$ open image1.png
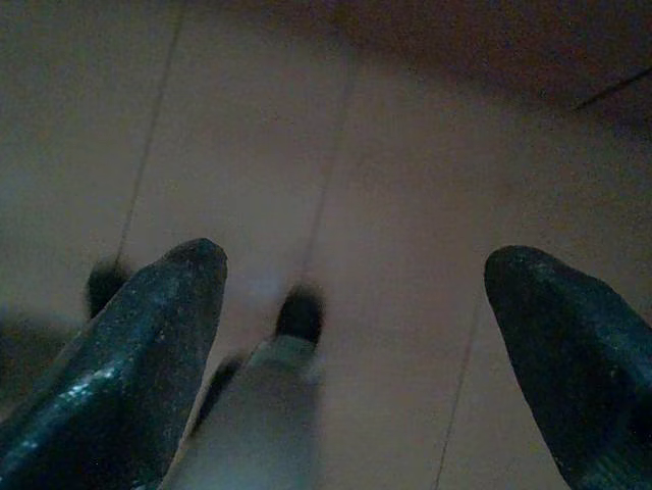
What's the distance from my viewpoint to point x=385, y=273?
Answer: 26.0 inches
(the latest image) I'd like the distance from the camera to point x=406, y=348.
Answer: 25.9 inches
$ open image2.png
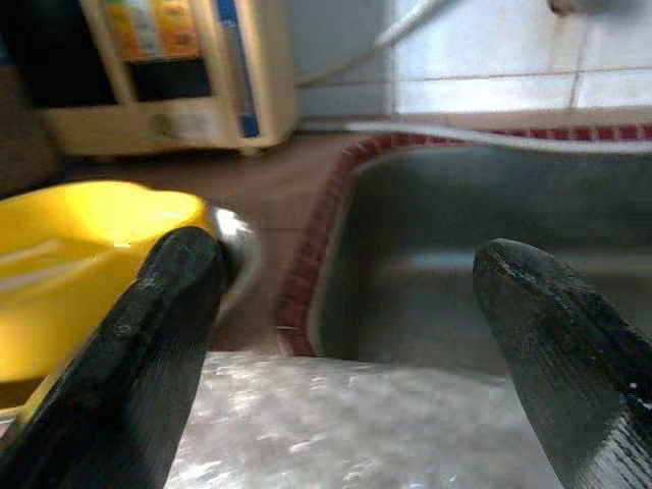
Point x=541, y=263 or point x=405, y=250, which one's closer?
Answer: point x=541, y=263
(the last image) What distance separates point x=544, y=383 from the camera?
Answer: 2.9 inches
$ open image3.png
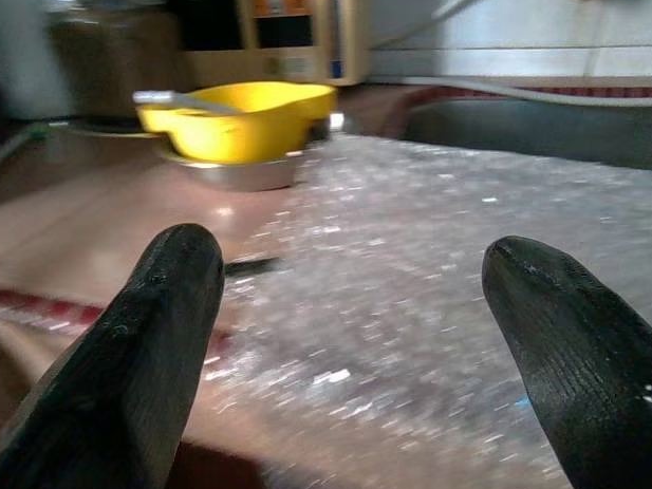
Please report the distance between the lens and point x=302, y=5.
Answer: 18.2 inches
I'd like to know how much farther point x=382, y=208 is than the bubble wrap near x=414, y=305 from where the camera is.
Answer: 2.2 inches
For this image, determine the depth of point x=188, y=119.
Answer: 11.5 inches
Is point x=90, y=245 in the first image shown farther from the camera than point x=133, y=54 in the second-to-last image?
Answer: yes
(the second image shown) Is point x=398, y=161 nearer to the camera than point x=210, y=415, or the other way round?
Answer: point x=210, y=415
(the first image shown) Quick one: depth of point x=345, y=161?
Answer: 26.0 inches
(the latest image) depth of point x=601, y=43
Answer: 21.1 inches
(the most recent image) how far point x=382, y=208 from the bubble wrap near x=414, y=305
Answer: 2.8 inches
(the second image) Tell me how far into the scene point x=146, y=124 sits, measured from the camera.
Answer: 14.0 inches
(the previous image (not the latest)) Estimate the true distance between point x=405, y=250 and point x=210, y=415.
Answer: 14.0 inches
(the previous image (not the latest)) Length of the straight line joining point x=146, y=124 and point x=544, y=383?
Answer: 14.4 inches
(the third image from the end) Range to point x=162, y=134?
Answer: 25.4 inches
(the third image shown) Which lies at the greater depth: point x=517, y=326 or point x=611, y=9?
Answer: point x=611, y=9
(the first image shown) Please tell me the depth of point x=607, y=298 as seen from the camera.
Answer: 2.7 inches
